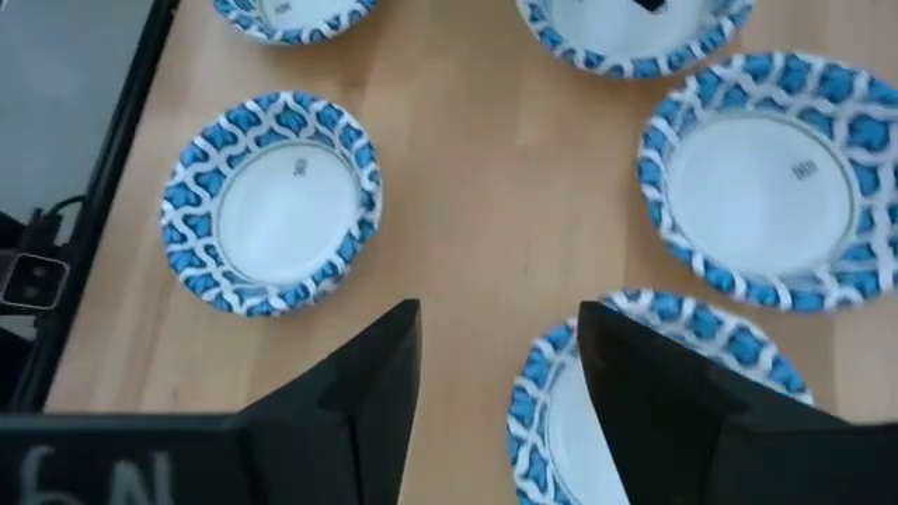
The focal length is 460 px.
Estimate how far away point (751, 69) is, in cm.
32.7
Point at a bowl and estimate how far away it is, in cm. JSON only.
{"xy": [272, 197], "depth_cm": 38.7}
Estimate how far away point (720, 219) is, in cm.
33.4
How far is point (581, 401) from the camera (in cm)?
31.9
